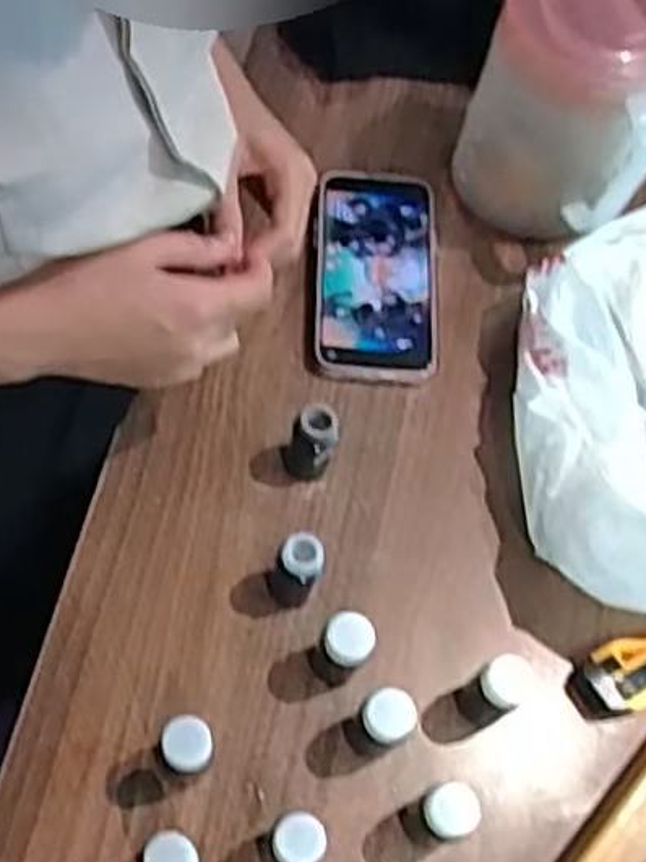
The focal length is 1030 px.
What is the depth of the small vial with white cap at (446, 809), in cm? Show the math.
Opposite edges: (400, 813), (482, 812)
Real size across the view ~ 4.3 cm
Size in pixels = sqrt((482 - 400)**2 + (813 - 812)**2) = 82 px
Depth = focal length * real size / size in pixels = 1030 * 4.3 / 82 = 54.0 cm
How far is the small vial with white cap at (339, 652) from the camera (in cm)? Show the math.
Opposite edges: (365, 615), (320, 679)
Real size across the view ~ 4.3 cm
Size in pixels = sqrt((365 - 320)**2 + (679 - 615)**2) = 78 px
Depth = focal length * real size / size in pixels = 1030 * 4.3 / 78 = 56.8 cm
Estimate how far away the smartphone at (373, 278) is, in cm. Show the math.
Opposite edges: (374, 173), (373, 382)
Real size across the view ~ 14.3 cm
Size in pixels = sqrt((374 - 373)**2 + (382 - 173)**2) = 209 px
Depth = focal length * real size / size in pixels = 1030 * 14.3 / 209 = 70.5 cm
